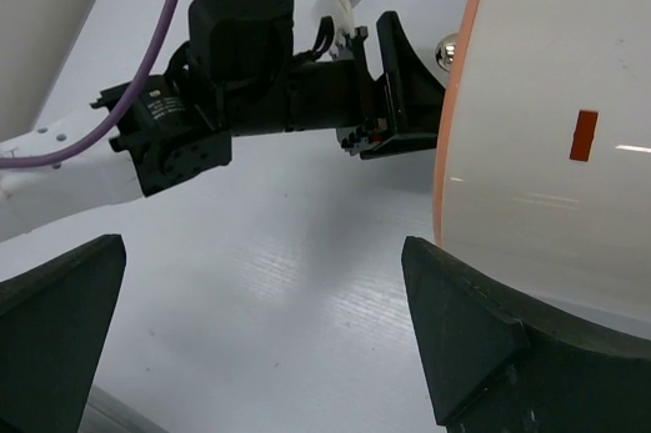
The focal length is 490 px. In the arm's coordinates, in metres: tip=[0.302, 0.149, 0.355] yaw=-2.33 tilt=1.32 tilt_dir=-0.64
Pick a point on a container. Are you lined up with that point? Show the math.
Container: at (570, 114)
Spot straight below the gripper: (447, 348)
Error right in the image ≈ 0.102 m
Error up in the image ≈ 0.072 m
Image right, in the arm's axes = (cos(yaw), sin(yaw)) = (cos(-2.33), sin(-2.33)) = (-0.688, -0.725)
Image up, in the arm's axes = (-sin(yaw), cos(yaw)) = (0.725, -0.688)
Move = error right * image right + error up * image up = 0.102 * (-0.688, -0.725) + 0.072 * (0.725, -0.688) = (-0.018, -0.123) m
Target = tip + move = (0.302, 0.149) + (-0.018, -0.123) = (0.284, 0.026) m
Length of the move = sqrt((-0.018)^2 + (-0.123)^2) = 0.124 m
Lined up (within 0.02 m)? 0.124 >= 0.02, so no
